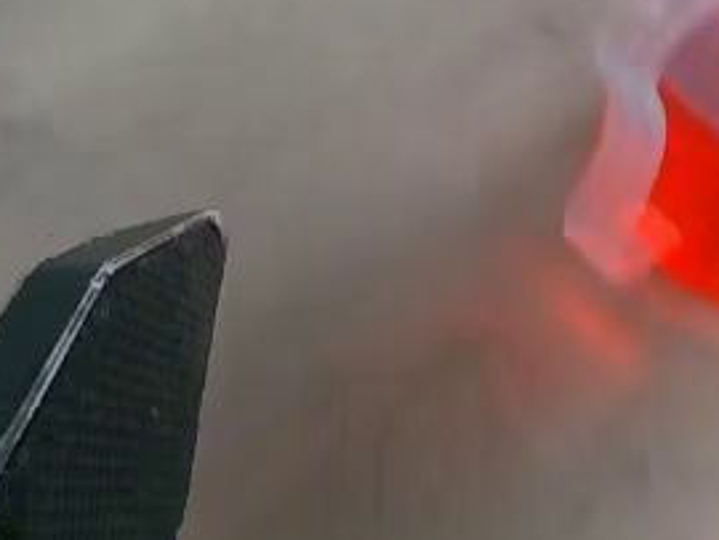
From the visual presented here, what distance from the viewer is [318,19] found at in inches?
9.30

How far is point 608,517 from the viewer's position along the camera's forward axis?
167mm

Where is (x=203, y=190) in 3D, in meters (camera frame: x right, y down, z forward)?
(-0.030, -0.016, 0.210)

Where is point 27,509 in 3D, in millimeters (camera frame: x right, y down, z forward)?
(-20, 14, 67)

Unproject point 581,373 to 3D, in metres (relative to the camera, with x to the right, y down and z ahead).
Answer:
(0.039, 0.018, 0.182)

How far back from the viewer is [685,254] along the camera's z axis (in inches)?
7.44

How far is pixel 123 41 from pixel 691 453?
14.6cm

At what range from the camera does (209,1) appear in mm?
240

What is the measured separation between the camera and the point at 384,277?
0.195m

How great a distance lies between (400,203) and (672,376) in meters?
0.061

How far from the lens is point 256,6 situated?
23.9 centimetres

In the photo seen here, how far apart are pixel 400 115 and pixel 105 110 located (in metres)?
0.061

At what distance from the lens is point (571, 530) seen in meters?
0.166

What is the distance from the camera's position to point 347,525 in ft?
0.545

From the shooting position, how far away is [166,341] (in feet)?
0.294

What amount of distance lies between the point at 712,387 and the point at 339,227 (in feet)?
0.244
